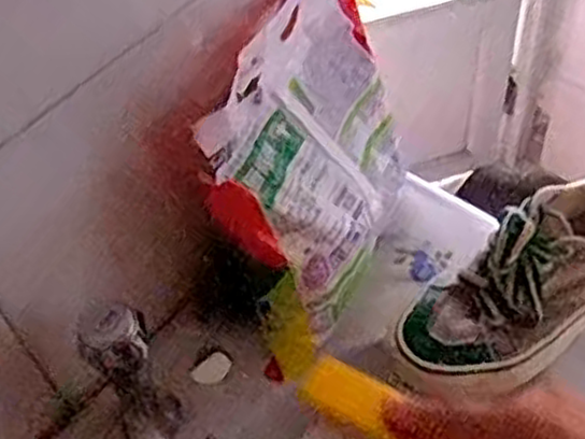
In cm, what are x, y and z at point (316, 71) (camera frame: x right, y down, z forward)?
(1.8, -10.9, 59.0)

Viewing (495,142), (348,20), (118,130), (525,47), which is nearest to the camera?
(118,130)

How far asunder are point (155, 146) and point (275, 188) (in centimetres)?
8.7

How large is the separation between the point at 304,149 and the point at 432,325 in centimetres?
15.6

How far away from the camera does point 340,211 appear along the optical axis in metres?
0.561

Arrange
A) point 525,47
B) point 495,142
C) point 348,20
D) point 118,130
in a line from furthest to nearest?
point 495,142 > point 525,47 > point 348,20 > point 118,130

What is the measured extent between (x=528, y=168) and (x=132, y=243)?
1.181 m

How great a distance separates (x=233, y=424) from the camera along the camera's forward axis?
1.934 ft

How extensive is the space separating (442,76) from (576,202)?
87.5 cm

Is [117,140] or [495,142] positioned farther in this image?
[495,142]

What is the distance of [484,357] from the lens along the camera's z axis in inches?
22.02

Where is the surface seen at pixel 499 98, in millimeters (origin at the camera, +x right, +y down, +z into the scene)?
(387, -226, 1487)

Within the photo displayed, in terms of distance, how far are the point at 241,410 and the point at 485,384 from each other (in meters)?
0.179

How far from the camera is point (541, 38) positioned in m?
1.369

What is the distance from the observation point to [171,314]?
1.901 feet

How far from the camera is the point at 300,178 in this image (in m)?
0.543

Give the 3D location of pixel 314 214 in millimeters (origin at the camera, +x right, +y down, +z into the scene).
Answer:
(15, -3, 529)

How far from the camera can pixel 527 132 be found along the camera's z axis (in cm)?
153.4

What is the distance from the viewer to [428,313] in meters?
0.576

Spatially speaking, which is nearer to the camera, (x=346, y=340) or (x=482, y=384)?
(x=482, y=384)

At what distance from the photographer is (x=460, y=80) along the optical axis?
57.49 inches

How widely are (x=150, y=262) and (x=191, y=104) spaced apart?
0.114 meters

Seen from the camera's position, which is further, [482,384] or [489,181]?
[489,181]
